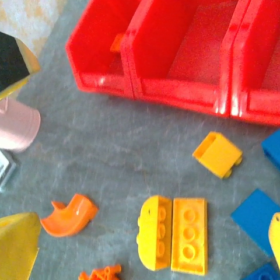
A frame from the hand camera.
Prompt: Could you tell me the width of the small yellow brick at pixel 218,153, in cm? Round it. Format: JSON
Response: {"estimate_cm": 4}

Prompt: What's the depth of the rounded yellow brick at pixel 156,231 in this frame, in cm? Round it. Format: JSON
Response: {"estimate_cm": 21}

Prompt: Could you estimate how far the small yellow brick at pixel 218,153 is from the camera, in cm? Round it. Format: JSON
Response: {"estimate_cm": 21}

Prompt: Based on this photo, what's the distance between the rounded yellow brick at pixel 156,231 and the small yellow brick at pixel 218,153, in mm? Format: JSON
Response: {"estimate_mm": 92}

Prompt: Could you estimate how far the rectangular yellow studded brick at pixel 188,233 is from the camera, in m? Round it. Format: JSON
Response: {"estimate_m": 0.21}

